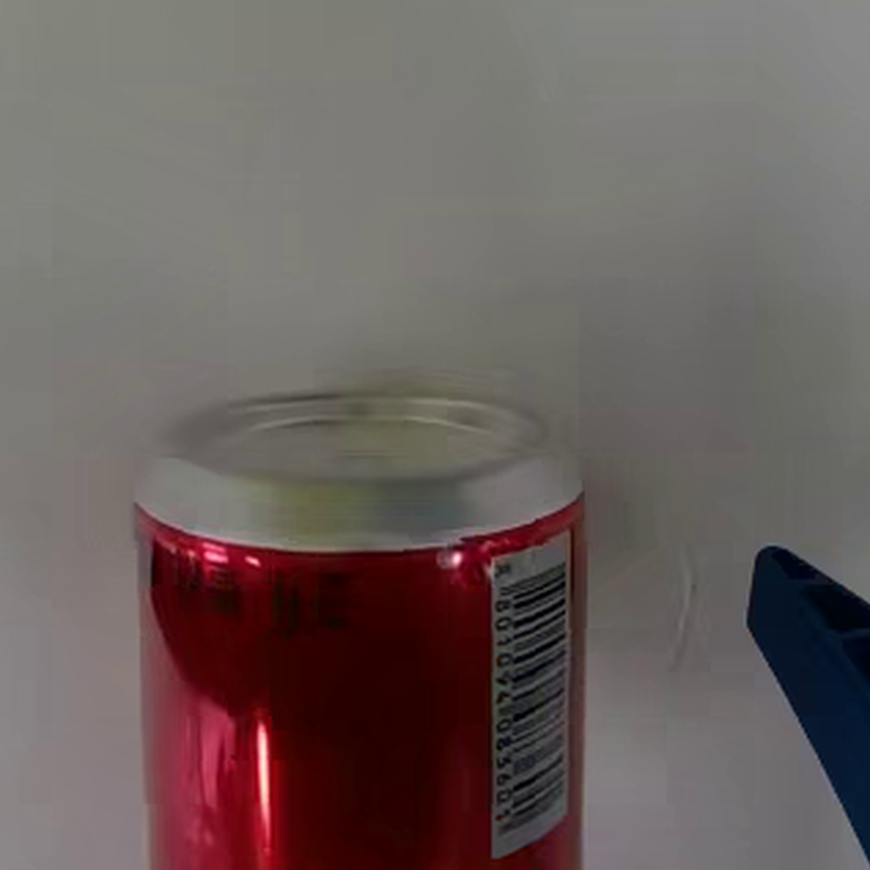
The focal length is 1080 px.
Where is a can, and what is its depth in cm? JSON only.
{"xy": [366, 682], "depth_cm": 10.5}
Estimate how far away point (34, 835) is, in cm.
16.5
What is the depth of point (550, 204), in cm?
14.9
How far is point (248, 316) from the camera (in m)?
0.15
